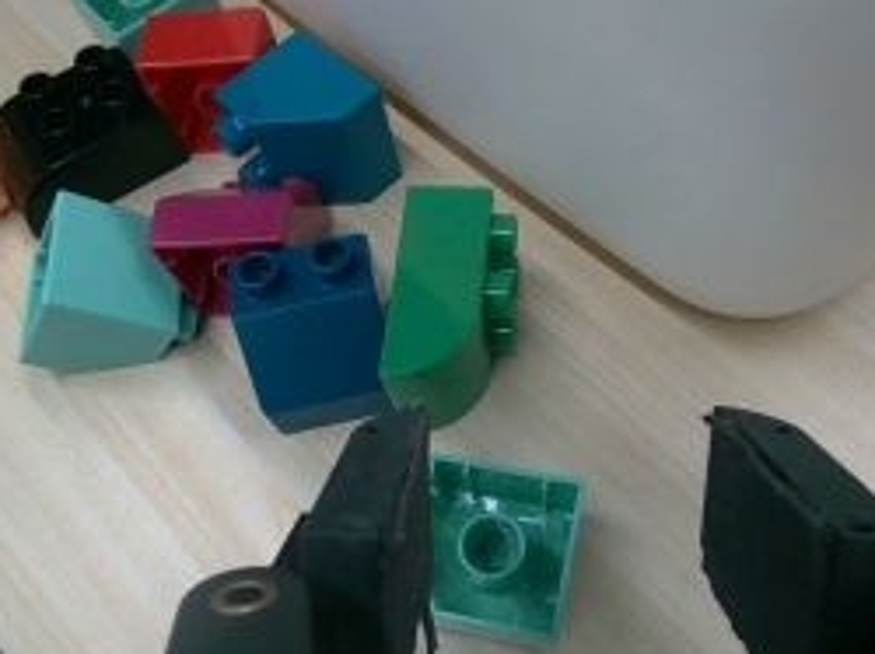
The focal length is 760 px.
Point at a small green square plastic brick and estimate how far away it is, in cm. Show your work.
Location: (110, 313)
Opposite edges: (103, 367), (129, 212)
Size in the image = sqrt((129 - 103)**2 + (367 - 212)**2) = 157 px
Real size ~ 3.9 cm
Distance = focal length * real size / size in the image = 760 * 3.9 / 157 = 18.9 cm
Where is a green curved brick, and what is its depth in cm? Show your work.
Location: (456, 285)
Opposite edges: (436, 425), (472, 186)
Size in the image = sqrt((472 - 436)**2 + (425 - 186)**2) = 242 px
Real size ~ 5.4 cm
Distance = focal length * real size / size in the image = 760 * 5.4 / 242 = 17.0 cm
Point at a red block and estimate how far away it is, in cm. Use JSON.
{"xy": [201, 43], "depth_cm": 19.2}
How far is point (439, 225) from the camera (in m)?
0.166
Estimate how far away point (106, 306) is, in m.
0.173
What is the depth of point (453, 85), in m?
0.184
